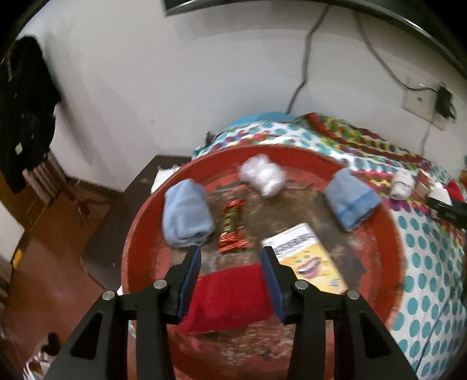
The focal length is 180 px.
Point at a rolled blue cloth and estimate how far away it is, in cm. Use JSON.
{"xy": [187, 213], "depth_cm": 19.1}
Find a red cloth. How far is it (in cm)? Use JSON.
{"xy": [228, 295], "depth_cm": 12.4}
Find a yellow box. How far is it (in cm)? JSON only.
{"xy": [309, 260], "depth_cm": 15.0}
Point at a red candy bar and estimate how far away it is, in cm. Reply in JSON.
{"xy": [232, 231], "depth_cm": 19.9}
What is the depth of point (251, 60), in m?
0.304
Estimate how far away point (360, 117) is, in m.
0.298
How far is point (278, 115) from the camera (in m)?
0.347
